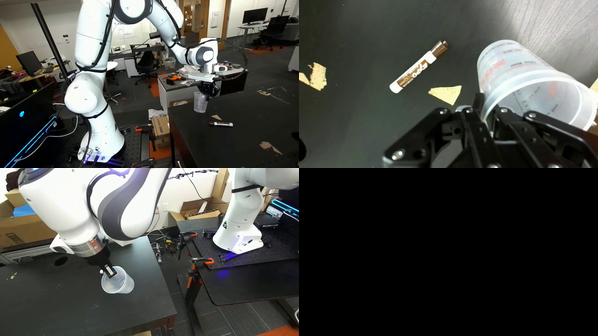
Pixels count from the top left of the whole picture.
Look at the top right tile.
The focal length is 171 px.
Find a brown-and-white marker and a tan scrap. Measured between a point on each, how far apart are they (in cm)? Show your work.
Brown-and-white marker: pixel (413, 70), depth ~ 28.1 cm
Tan scrap: pixel (446, 94), depth ~ 30.0 cm
Gap in the image plane ~ 6.7 cm
Depth gap = 30.0 - 28.1 = 1.9 cm
Total distance = sqrt(gap in the image plane**2 + depth gap**2) = sqrt(6.7**2 + 1.9**2) = 7.0 cm
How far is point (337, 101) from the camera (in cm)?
32.9
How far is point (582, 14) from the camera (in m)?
0.244
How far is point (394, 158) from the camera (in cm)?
8.3
